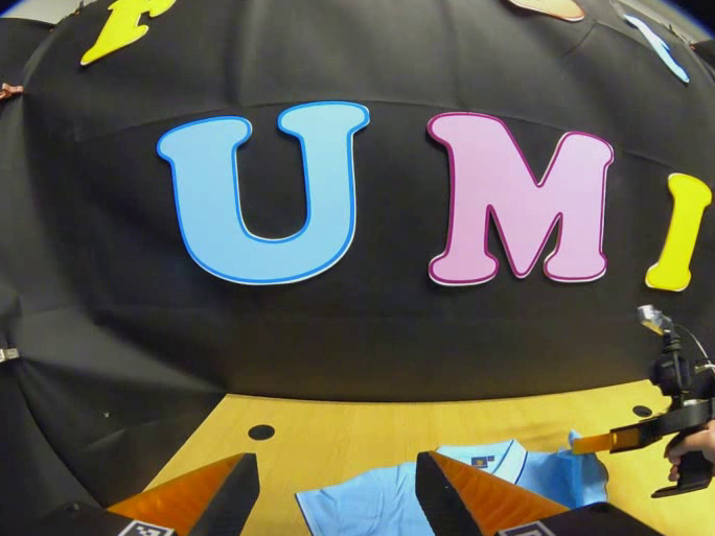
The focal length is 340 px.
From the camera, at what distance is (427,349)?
57.4 centimetres

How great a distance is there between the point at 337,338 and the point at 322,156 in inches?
13.42

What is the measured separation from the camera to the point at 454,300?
0.536 meters

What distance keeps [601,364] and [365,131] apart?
0.712 m

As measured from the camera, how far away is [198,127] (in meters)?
0.460

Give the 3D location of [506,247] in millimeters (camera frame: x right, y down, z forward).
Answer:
(237, -43, 505)

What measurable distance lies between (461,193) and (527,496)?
47.0 cm

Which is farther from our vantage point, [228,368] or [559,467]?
[228,368]

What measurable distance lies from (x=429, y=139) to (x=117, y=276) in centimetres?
61.7

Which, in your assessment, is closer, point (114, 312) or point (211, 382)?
point (114, 312)

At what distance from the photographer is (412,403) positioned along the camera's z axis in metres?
0.651

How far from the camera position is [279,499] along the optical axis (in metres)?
0.387

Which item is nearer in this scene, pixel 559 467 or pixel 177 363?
pixel 559 467

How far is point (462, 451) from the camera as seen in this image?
18.91 inches

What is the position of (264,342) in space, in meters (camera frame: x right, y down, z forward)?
(-0.169, 0.151, 0.587)

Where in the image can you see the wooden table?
(322,437)

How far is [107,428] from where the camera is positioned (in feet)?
1.558

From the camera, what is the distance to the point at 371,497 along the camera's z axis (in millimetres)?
388
